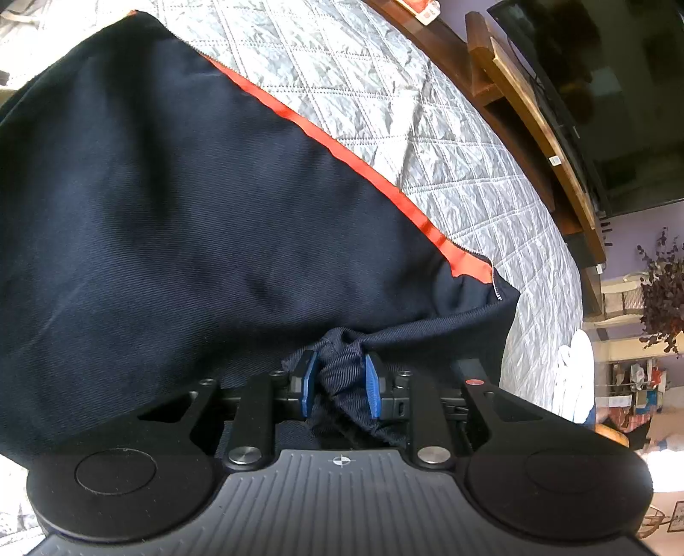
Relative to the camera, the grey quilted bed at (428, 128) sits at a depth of 11.6 inches.
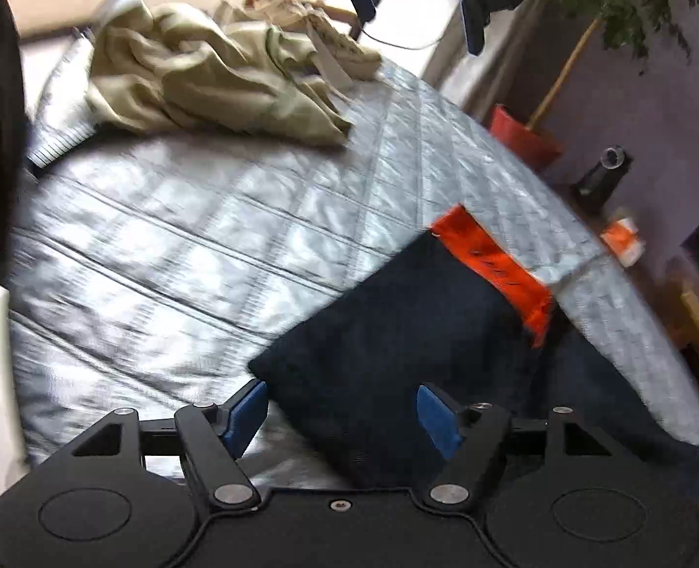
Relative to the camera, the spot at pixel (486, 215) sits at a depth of 14.6 inches.
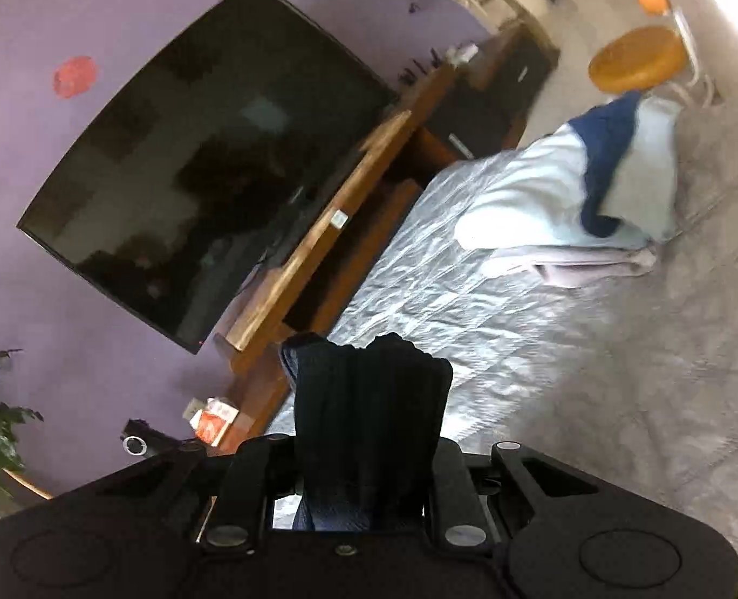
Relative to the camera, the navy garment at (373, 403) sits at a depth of 3.2 inches.
